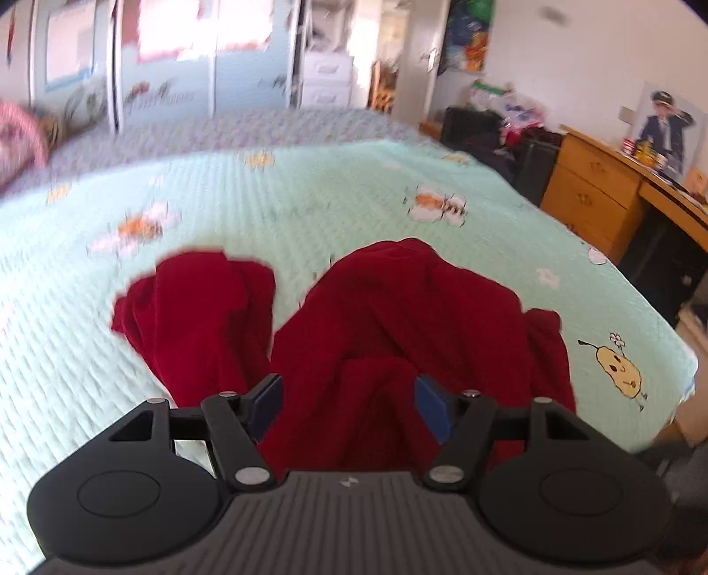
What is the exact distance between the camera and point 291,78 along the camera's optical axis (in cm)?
187.9

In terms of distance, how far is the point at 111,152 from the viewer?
0.787 meters

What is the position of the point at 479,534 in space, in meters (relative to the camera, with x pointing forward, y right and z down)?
(0.042, 0.023, 0.041)

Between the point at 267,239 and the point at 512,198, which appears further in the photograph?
the point at 512,198

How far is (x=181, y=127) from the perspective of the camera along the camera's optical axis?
100.9cm

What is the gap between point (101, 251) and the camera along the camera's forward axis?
39.2cm

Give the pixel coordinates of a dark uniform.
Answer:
[664, 128]

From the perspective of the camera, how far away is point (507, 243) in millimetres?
515

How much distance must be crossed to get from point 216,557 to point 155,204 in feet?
2.019

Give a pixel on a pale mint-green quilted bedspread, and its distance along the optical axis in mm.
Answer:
(275, 208), 519 mm

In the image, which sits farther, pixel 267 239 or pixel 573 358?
pixel 267 239

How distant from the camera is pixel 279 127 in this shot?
100.8cm

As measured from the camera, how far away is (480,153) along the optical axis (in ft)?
4.926

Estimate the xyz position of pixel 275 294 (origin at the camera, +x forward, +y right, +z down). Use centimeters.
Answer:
(35.7, -8.0, -0.5)

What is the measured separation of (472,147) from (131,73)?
7.157 ft

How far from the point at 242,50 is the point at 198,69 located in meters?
0.312

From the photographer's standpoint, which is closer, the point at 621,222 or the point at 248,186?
the point at 248,186

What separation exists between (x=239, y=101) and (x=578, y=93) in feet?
6.971

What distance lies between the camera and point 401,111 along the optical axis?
2.643 m

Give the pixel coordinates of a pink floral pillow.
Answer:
(20, 146)
